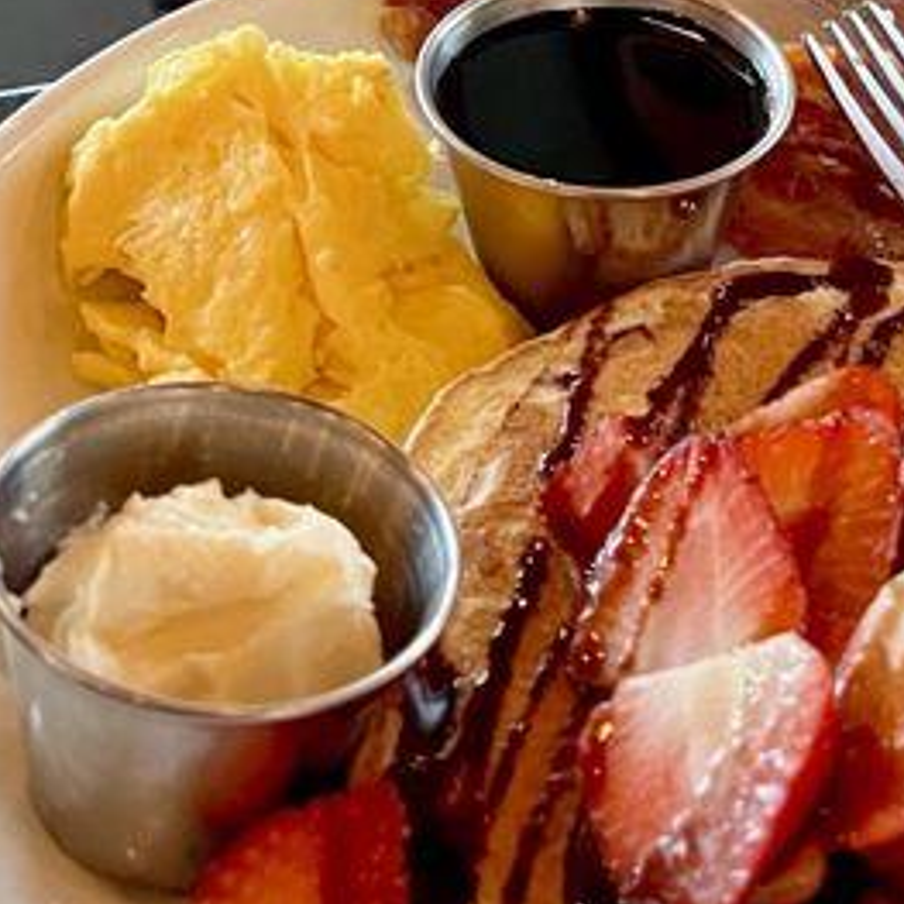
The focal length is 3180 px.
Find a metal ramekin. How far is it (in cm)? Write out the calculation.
Location: (163, 744)
Endpoints: (80, 861), (293, 400)
Apparent size = √((293 - 80)² + (861 - 400)²) = 508 px
Actual size ≈ 6.7 cm
Distance from the camera = focal length × actual size / apparent size = 3180 × 6.7 / 508 = 41.9 cm
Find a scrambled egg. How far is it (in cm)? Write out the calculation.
Location: (273, 235)
Endpoints: (77, 146), (513, 342)
Apparent size = √((513 - 77)² + (342 - 146)²) = 478 px
Actual size ≈ 7.7 cm
Distance from the camera = focal length × actual size / apparent size = 3180 × 7.7 / 478 = 51.2 cm
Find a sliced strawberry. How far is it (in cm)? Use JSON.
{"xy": [706, 781], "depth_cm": 39.5}
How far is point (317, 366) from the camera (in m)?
0.511
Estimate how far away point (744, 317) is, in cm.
49.6
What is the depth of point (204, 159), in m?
0.512
